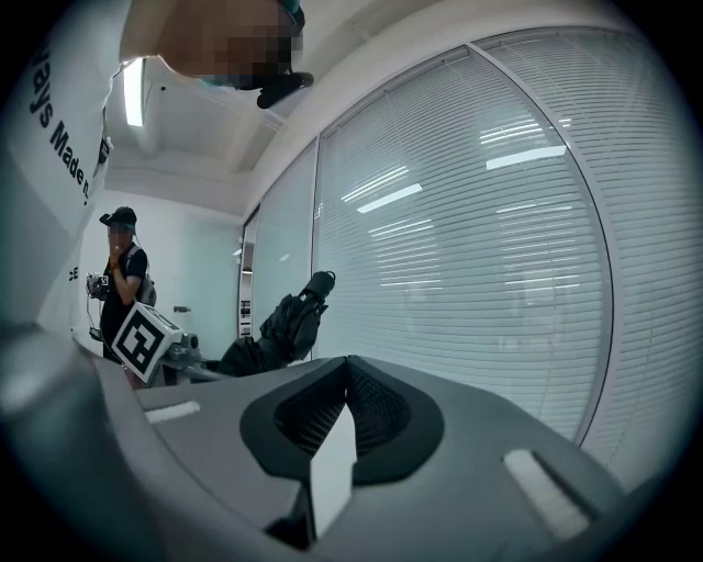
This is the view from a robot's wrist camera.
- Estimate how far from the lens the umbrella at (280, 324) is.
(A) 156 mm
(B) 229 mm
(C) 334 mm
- B
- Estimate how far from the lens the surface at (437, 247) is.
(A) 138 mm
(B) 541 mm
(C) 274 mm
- B
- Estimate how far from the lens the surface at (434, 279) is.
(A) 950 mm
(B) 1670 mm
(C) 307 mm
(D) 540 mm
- D
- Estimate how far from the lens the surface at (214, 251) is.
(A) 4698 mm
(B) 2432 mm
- B
